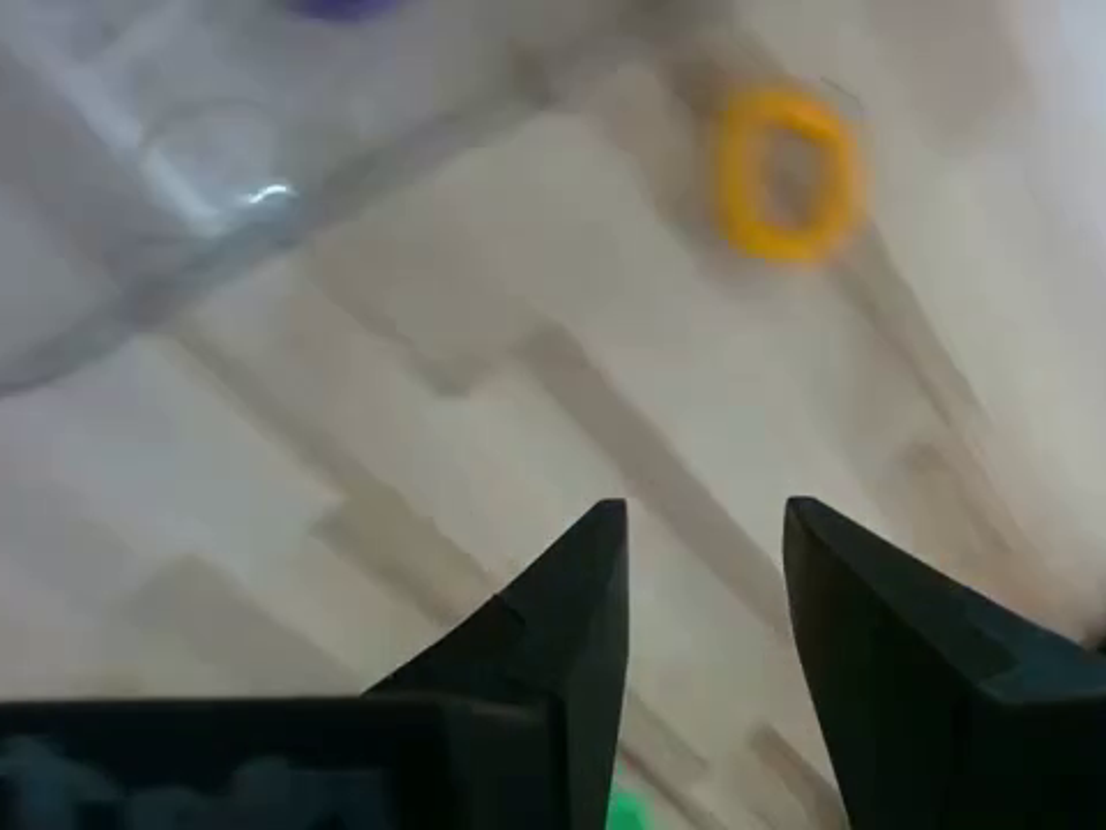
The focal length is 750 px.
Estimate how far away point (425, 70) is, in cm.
20.9
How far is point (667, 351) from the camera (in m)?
0.251
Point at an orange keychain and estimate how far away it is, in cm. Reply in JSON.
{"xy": [763, 111], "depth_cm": 23.3}
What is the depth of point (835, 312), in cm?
26.3
